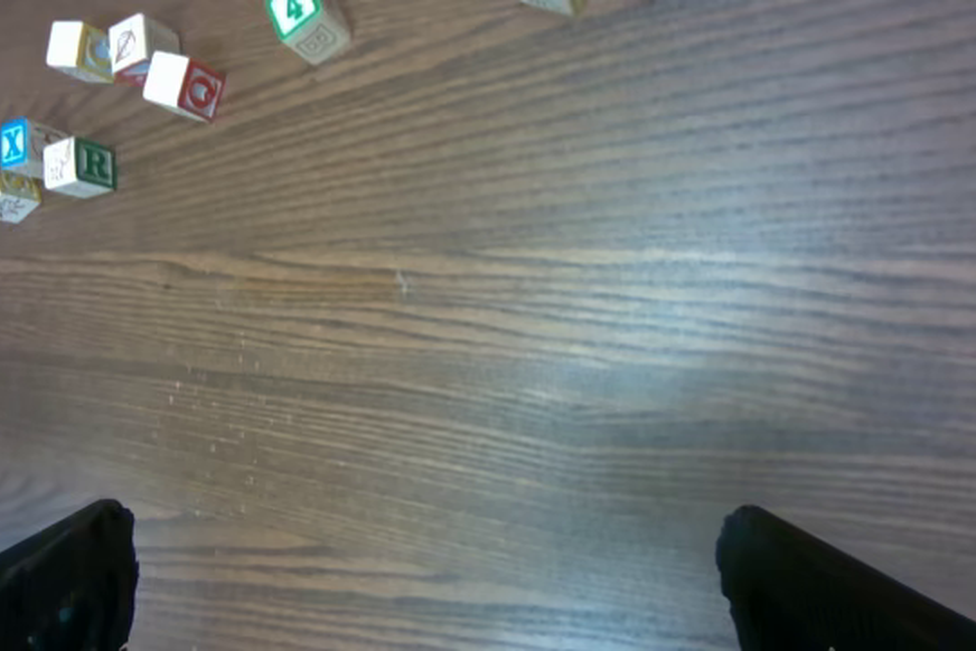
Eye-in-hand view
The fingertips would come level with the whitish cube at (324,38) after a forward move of 28.4 cm.
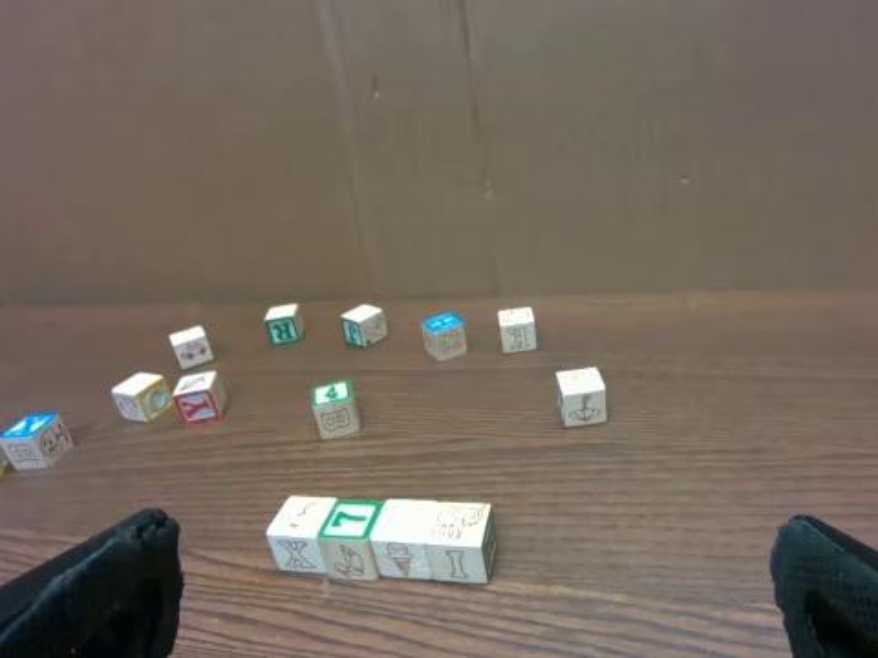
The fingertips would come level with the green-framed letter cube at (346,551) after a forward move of 16.0 cm.
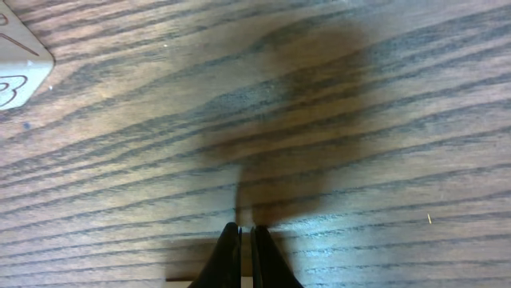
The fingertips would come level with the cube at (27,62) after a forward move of 1.6 cm.
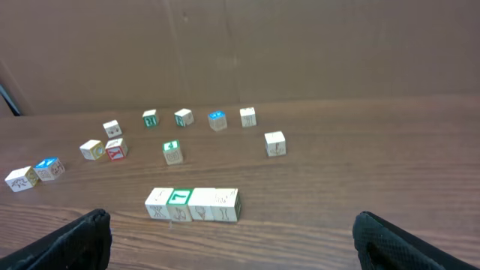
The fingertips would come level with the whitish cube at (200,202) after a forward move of 16.6 cm.
